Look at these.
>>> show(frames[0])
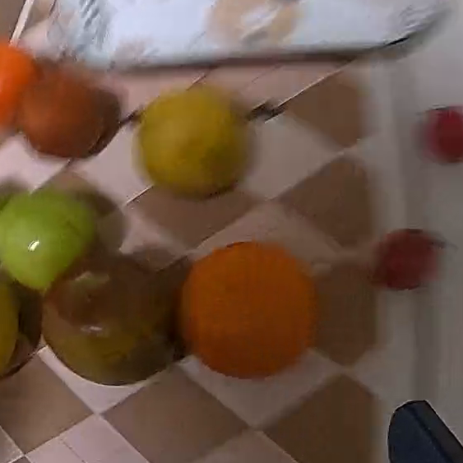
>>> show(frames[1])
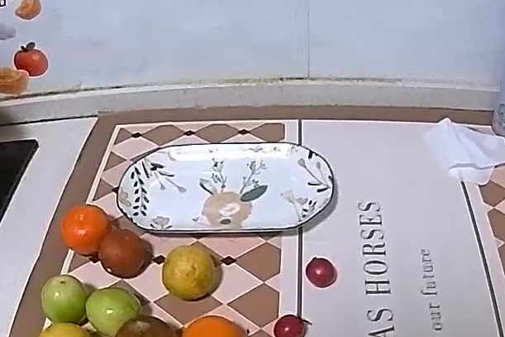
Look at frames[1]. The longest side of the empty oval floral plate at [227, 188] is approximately 278 mm.
